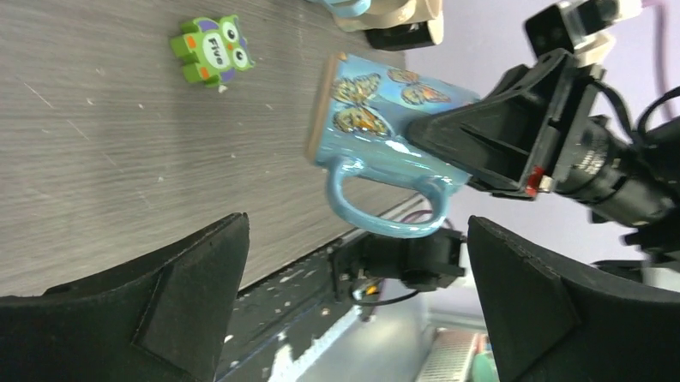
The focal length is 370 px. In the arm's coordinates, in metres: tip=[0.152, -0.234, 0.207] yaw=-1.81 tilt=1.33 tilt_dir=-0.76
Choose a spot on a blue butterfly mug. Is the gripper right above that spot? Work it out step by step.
Blue butterfly mug: at (375, 97)
Going straight down, the gripper lands at: (80, 223)
Offset right in the image ≈ 0.070 m
Offset up in the image ≈ 0.079 m
Image right, in the arm's axes = (cos(yaw), sin(yaw)) = (cos(-1.81), sin(-1.81)) = (-0.237, -0.972)
Image up, in the arm's axes = (-sin(yaw), cos(yaw)) = (0.972, -0.237)
Move = offset right × image right + offset up × image up = 0.070 × (-0.237, -0.972) + 0.079 × (0.972, -0.237) = (0.060, -0.087) m
Target = tip + move = (0.152, -0.234) + (0.060, -0.087) = (0.212, -0.321) m
Distance to move = √(0.060² + (-0.087)²) = 0.106 m
Lined up (within 0.02 m)? 0.106 ≥ 0.02, so no
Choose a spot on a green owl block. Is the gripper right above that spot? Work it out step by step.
Green owl block: at (210, 47)
Going straight down, the gripper lands at: (80, 223)
Offset right in the image ≈ 0.072 m
Offset up in the image ≈ 0.147 m
Image right, in the arm's axes = (cos(yaw), sin(yaw)) = (cos(-1.81), sin(-1.81)) = (-0.237, -0.972)
Image up, in the arm's axes = (-sin(yaw), cos(yaw)) = (0.972, -0.237)
Move = offset right × image right + offset up × image up = 0.072 × (-0.237, -0.972) + 0.147 × (0.972, -0.237) = (0.126, -0.105) m
Target = tip + move = (0.152, -0.234) + (0.126, -0.105) = (0.278, -0.339) m
Distance to move = √(0.126² + (-0.105)²) = 0.164 m
Lined up (within 0.02 m)? 0.164 ≥ 0.02, so no
